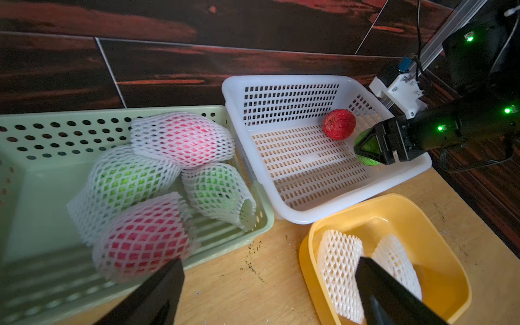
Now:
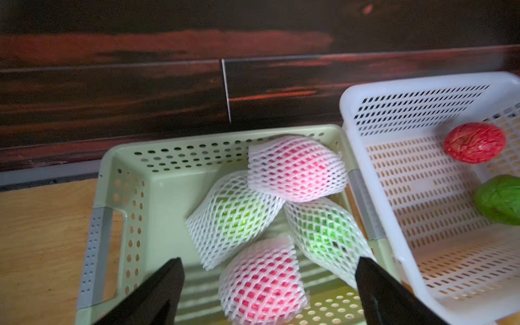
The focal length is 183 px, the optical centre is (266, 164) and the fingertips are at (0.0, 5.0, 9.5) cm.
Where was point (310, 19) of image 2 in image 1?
[168, 10]
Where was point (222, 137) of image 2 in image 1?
[108, 112]
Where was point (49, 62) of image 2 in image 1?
out of view
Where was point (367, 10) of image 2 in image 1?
[212, 10]
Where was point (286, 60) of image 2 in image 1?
[162, 46]
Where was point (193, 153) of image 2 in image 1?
[77, 132]
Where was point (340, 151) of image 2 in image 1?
[227, 125]
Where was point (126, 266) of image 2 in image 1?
out of view
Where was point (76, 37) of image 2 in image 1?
out of view
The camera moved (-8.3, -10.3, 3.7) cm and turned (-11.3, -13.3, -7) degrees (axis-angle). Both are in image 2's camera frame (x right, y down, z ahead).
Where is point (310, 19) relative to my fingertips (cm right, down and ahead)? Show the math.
Match in image 1: (168, 10)
Lens distortion: small
Without the rotation = (168, 10) rotated by (11.3, 13.3, 7) degrees = (226, -56)
Parallax in x = 226 - 310 = -84 px
Pixels from centre = 226 - 266 = -40 px
Depth = (focal length * move right - pixels from centre * move ahead) / parallax = (183 * (-8.3) - (-40) * 3.7) / (-84) = (-1518.9 - (-148)) / (-84) = -1370.9 / (-84) = 16.3 cm
Right of the camera ~ 4.0 cm
Down from the camera ~ -12.1 cm
From the fingertips = (right, down, depth) - fingertips = (4.0, -12.1, 16.3) - (0.0, 5.0, 9.5) = (4.0, -17.1, 6.8) cm
Is that point where the fingertips would close? no
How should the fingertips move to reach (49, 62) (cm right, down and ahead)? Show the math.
Match in image 1: out of view, so can't triangulate
Depth ~ 14.6 cm
Right of the camera ~ -17.4 cm
Down from the camera ~ -7.7 cm
From the fingertips = (right, down, depth) - fingertips = (-17.4, -7.7, 14.6) - (0.0, 5.0, 9.5) = (-17.4, -12.7, 5.1) cm
Is that point where the fingertips would close? no
